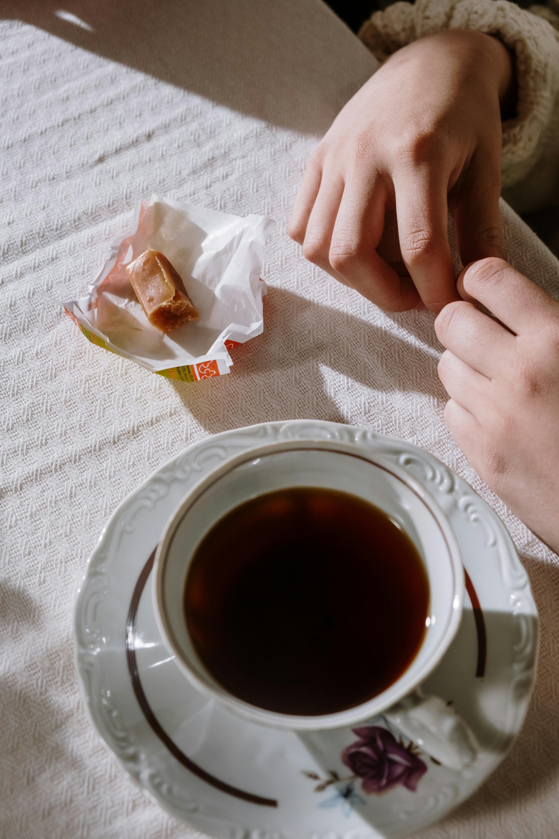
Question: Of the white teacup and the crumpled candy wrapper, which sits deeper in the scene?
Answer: The crumpled candy wrapper

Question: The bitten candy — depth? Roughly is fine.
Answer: 23 cm

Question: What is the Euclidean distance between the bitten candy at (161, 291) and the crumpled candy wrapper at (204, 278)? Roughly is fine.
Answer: 2 cm

